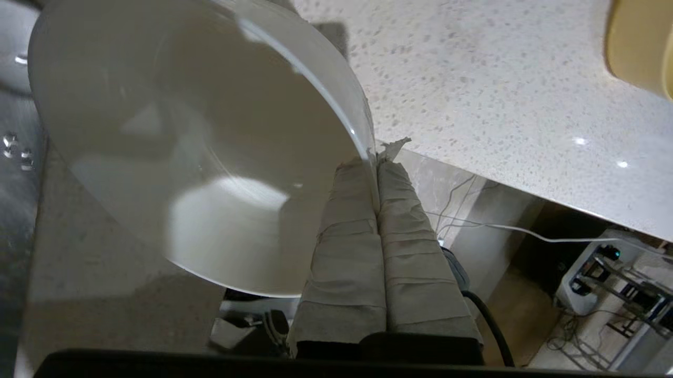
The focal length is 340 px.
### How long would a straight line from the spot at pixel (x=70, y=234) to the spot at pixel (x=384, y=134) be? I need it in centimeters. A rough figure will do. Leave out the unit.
19

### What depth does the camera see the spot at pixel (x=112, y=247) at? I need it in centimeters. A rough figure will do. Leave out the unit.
19

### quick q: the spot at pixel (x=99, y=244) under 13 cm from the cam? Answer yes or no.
no

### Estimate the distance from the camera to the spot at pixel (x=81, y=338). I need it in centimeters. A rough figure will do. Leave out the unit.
21

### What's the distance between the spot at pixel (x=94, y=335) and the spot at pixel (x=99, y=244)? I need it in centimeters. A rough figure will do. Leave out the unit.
7

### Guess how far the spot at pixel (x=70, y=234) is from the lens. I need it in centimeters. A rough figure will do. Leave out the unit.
18

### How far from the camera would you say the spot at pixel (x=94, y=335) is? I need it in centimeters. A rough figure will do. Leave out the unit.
21

